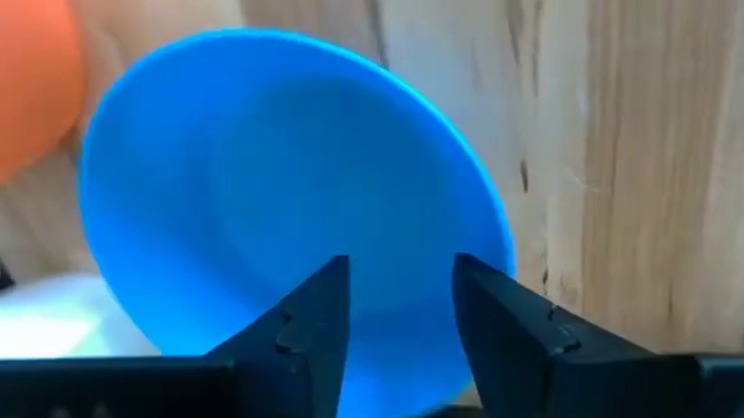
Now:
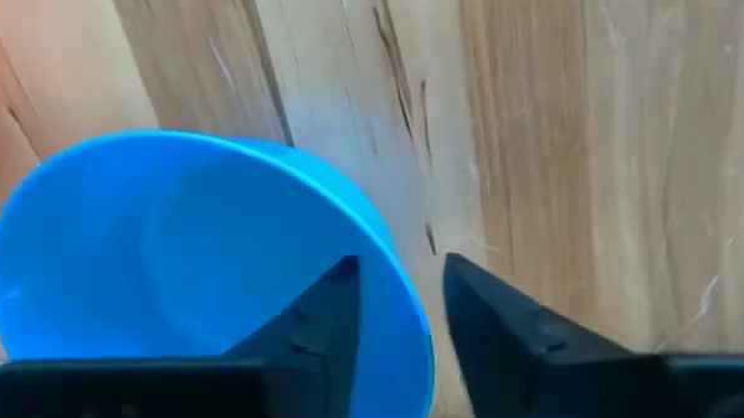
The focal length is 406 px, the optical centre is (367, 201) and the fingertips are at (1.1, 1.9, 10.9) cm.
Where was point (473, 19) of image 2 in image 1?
out of view
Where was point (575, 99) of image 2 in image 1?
[719, 18]
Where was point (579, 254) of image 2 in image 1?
[689, 201]
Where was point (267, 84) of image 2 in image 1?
out of view
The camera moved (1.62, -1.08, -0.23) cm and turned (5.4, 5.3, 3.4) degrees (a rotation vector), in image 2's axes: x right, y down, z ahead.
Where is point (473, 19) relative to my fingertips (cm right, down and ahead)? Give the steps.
In image 1: out of view, so can't triangulate
Depth by eye ~ 10.9 cm
Right of the camera = (x - centre x) * depth / focal length = (473 - 367) * 10.9 / 406 = 2.8 cm
Down from the camera = (y - centre y) * depth / focal length = (19 - 201) * 10.9 / 406 = -4.9 cm
From the fingertips = (right, down, depth) - fingertips = (2.8, -4.9, 10.9) - (1.1, 1.9, 10.9) = (1.7, -6.8, 0.0) cm
Between the fingers? no
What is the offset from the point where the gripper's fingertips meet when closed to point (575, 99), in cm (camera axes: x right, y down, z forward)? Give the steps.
In image 1: (719, 18)
Lens distortion: small
With the camera's turn undone = (719, 18) rotated by (-5.4, -5.3, -3.4) degrees = (638, 56)
Shift in x = 638 - 575 = 63 px
Pixels from centre = 638 - 367 = 271 px
Depth = (focal length * move right - pixels from centre * move ahead) / shift = (406 * 1.62 - 271 * (-0.23)) / 63 = (657.72 - (-62.33)) / 63 = 720.05 / 63 = 11.4 cm
Right of the camera = (x - centre x) * depth / focal length = (575 - 367) * 11.4 / 406 = 5.8 cm
Down from the camera = (y - centre y) * depth / focal length = (99 - 201) * 11.4 / 406 = -2.9 cm
From the fingertips = (right, down, depth) - fingertips = (5.8, -2.9, 11.4) - (1.1, 1.9, 10.9) = (4.7, -4.8, 0.5) cm
Between the fingers? no
